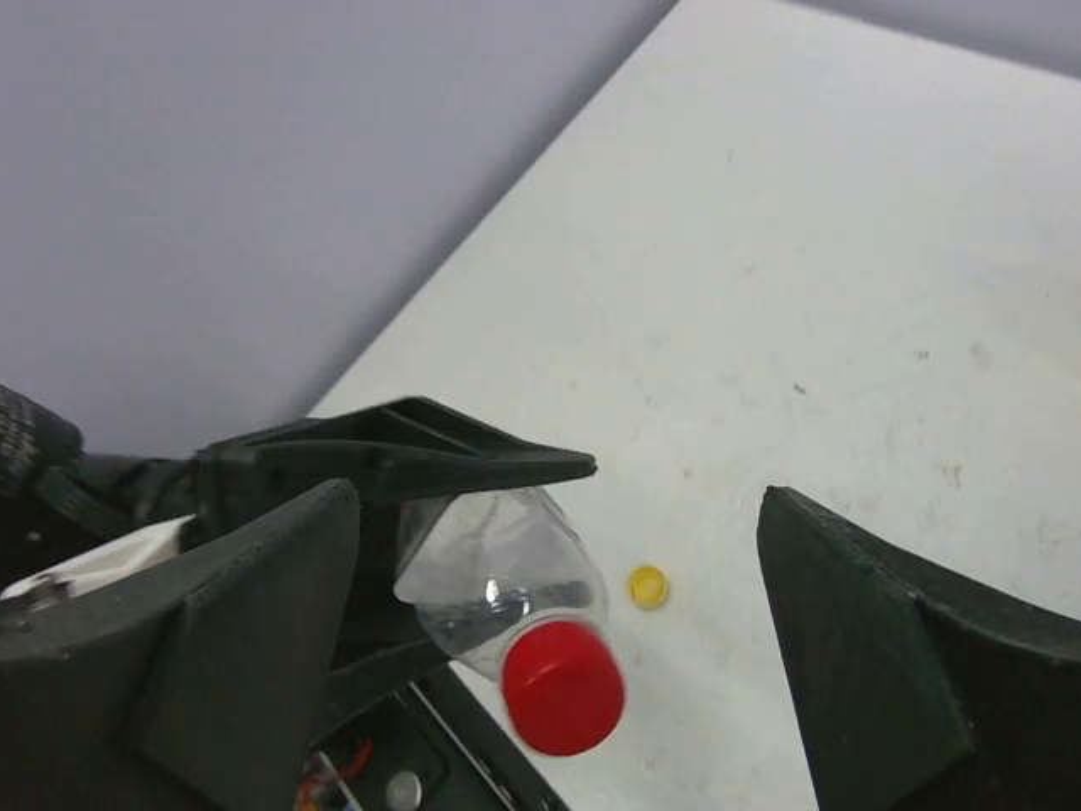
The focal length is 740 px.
Question: Measure the width of the red cap at pixel column 563, row 688 from the image. Answer in centimetres. Return JSON.
Answer: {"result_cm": 2.9}

Question: Is the yellow cap at pixel column 647, row 583 farther from the camera than the labelled bottle at pixel column 499, row 575, or is it the other way around? Return JSON.
Answer: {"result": "yellow cap"}

Question: distance camera the red cap at pixel column 563, row 688
Answer in centimetres. Return JSON.
Answer: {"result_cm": 18.3}

Question: I'm curious how wide the labelled bottle at pixel column 499, row 575 is. Answer in centimetres. Return JSON.
Answer: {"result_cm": 5.3}

